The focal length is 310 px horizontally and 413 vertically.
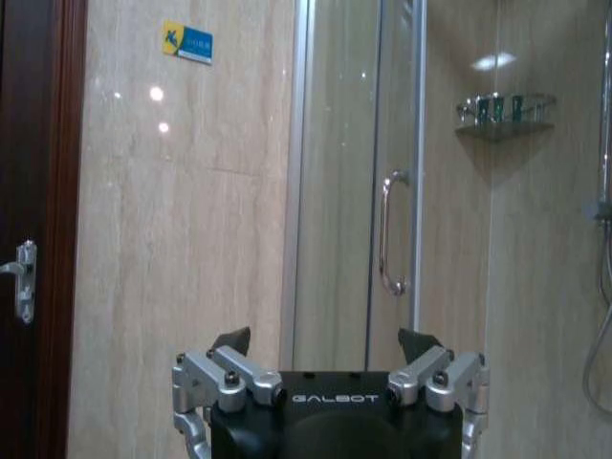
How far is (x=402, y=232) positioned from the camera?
509 mm

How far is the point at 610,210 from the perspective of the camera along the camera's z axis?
2.787 ft

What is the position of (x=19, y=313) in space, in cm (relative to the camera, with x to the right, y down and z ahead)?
(-67.0, 13.9, 72.6)

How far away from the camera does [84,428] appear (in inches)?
27.84

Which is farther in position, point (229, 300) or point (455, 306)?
point (455, 306)

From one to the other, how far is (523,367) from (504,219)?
0.40m

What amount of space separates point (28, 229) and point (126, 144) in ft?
0.92

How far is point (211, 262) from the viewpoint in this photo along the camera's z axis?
31.88 inches

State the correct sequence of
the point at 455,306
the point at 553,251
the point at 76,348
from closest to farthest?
1. the point at 76,348
2. the point at 553,251
3. the point at 455,306

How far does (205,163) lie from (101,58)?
0.28 m

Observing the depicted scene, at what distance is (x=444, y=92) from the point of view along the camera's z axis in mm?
1124

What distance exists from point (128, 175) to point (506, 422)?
1.33 meters

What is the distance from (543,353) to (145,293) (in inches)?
47.44

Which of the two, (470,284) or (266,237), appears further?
(470,284)

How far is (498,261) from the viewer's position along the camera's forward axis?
3.829 feet

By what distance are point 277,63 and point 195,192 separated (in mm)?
359

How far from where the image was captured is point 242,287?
84.1cm

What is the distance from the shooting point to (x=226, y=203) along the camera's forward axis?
823mm

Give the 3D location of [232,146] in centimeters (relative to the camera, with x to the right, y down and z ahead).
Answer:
(-19.6, -17.6, 83.0)

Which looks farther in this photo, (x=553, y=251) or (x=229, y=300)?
(x=553, y=251)

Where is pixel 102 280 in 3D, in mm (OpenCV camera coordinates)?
(-472, 81, 718)

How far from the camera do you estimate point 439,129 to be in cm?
111.6

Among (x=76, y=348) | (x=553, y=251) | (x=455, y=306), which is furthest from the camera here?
(x=455, y=306)
